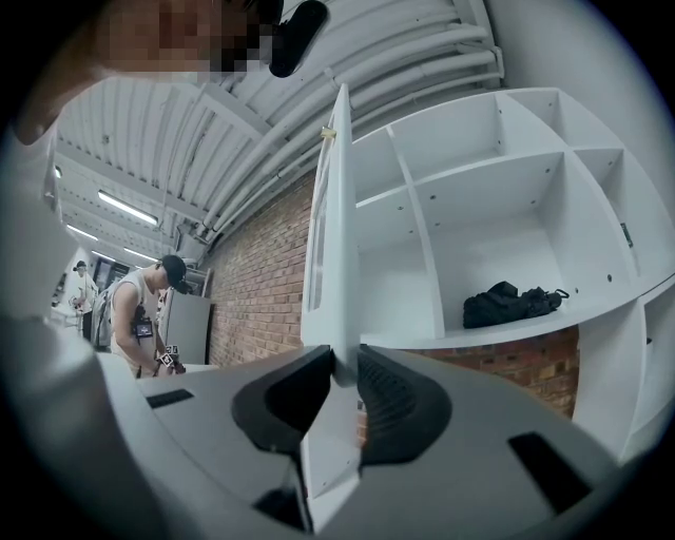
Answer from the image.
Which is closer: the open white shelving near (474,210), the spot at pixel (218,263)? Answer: The open white shelving near (474,210) is the nearer one.
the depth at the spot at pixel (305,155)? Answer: 43.5 inches from the camera.
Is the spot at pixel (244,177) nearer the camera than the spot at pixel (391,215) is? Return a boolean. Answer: False
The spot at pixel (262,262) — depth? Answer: Roughly 48.5 inches.
